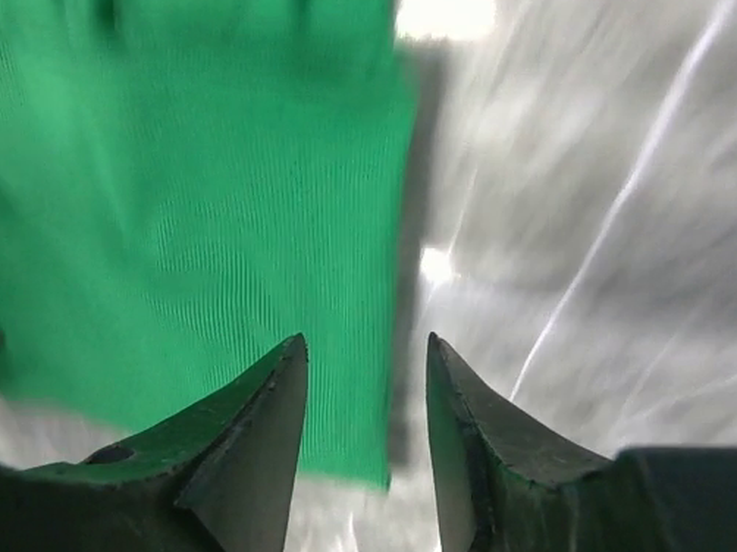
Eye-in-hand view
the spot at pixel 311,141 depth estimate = 0.179 m
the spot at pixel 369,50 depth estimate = 0.175 m
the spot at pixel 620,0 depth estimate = 0.151 m
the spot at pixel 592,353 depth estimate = 0.184 m
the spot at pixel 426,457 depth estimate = 0.222 m
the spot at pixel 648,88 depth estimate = 0.155 m
